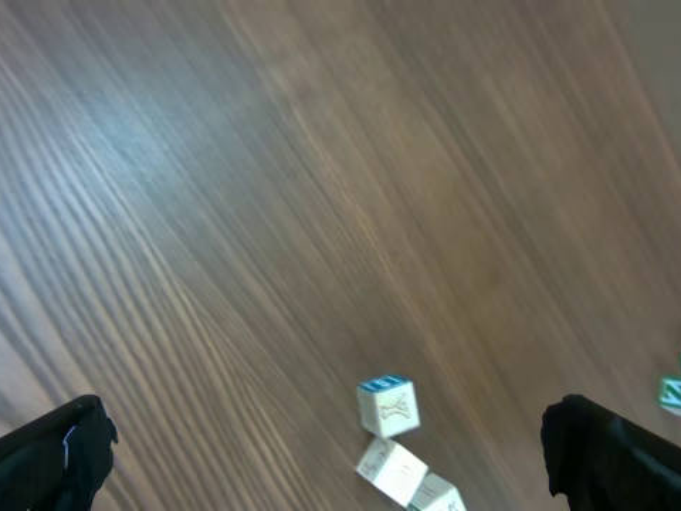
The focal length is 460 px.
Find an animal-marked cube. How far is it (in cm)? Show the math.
Pixel: (388, 409)
Opposite edges: (361, 411), (414, 401)
Size in the image = sqrt((414 - 361)^2 + (411 - 401)^2) = 54 px
Actual size: about 3.6 cm
Depth = focal length * actual size / size in the image = 460 * 3.6 / 54 = 30.7 cm
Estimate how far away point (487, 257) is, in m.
0.38
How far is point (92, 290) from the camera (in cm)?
26.6
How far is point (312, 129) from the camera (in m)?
0.33
